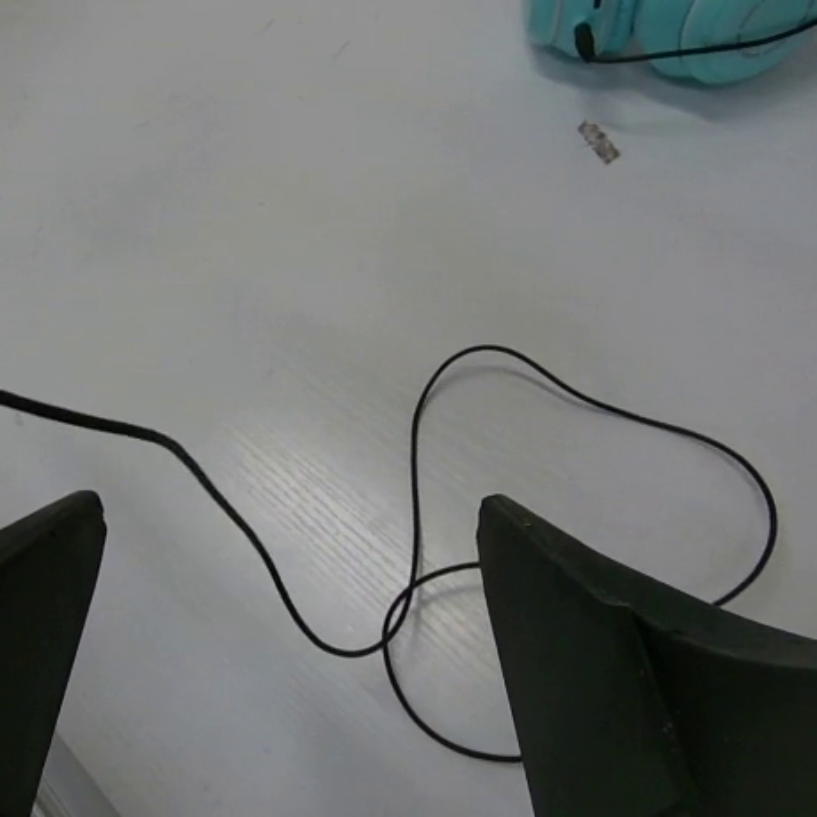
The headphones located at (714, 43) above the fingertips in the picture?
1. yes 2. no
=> 1.
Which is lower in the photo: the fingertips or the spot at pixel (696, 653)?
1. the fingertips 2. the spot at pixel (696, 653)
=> 2.
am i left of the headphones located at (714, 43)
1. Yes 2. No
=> 1.
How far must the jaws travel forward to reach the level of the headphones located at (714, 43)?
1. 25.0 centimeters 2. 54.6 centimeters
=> 1.
